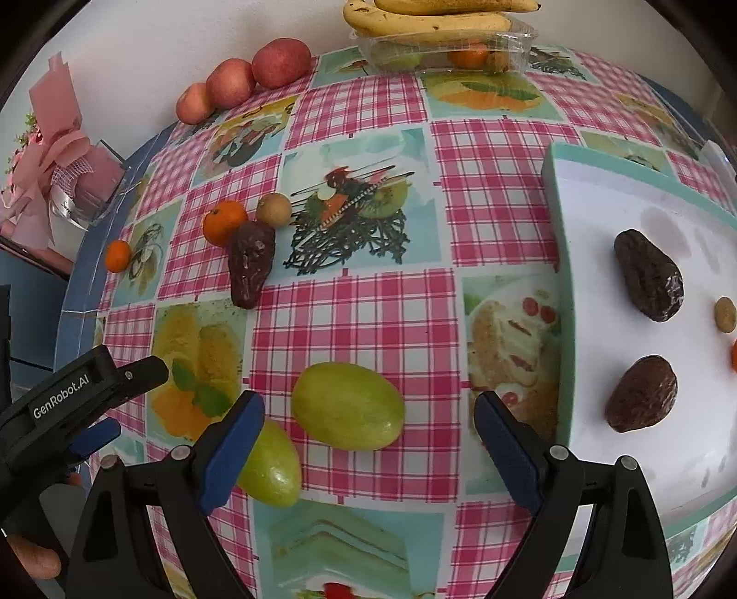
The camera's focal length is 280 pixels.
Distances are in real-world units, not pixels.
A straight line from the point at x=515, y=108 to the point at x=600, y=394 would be twenty-two centimetres long.
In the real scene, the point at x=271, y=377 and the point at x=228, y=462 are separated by nine centimetres, point to point.
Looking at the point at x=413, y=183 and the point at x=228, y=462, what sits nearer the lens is the point at x=228, y=462.
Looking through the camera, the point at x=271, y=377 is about sixteen centimetres away.
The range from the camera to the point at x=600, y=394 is eleven centimetres.
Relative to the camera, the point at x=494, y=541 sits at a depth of ten centimetres.
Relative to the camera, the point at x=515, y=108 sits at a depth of sixteen centimetres.
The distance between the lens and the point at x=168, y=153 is thirty centimetres.
